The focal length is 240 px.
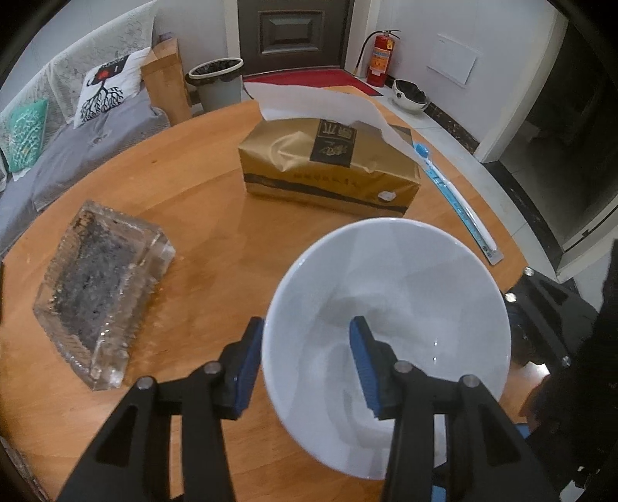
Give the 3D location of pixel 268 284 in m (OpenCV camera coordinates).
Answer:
(-0.034, 0.019, 0.196)

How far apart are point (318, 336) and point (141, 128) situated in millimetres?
803

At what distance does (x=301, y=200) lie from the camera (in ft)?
0.737

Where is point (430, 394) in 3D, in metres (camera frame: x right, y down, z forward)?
(0.041, 0.044, 0.062)

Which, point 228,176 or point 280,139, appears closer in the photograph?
point 280,139

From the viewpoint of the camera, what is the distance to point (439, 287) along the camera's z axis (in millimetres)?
123

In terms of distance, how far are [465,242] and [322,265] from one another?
21.3cm

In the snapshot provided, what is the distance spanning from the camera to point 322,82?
1.317 metres

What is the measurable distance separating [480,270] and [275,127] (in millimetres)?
190

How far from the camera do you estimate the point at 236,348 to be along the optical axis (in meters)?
0.092

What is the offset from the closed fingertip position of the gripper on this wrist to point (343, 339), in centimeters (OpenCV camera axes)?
(2.1, 1.2, 0.5)

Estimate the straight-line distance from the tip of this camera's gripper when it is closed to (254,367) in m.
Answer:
0.046

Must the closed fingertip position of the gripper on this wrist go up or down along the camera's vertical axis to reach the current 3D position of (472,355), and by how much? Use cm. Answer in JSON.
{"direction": "down", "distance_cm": 1.9}

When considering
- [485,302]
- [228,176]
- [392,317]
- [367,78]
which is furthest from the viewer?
[367,78]

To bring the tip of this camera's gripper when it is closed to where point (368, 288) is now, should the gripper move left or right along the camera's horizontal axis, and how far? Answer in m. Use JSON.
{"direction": "right", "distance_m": 0.036}

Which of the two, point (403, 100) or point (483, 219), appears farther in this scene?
point (403, 100)

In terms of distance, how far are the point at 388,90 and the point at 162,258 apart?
1.907 metres

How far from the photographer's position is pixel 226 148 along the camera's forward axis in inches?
10.60

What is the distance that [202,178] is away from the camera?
24.4 centimetres

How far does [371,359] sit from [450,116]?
1.667m

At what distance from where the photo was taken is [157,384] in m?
0.067

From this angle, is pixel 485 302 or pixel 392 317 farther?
pixel 392 317

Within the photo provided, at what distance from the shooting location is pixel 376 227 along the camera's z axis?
11.2 centimetres

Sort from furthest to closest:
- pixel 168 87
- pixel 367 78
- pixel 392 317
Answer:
1. pixel 367 78
2. pixel 168 87
3. pixel 392 317

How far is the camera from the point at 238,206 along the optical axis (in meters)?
0.228

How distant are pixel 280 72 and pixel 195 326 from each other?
192.0 centimetres

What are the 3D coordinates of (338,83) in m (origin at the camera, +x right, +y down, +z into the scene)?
(0.213, -1.267, 1.331)
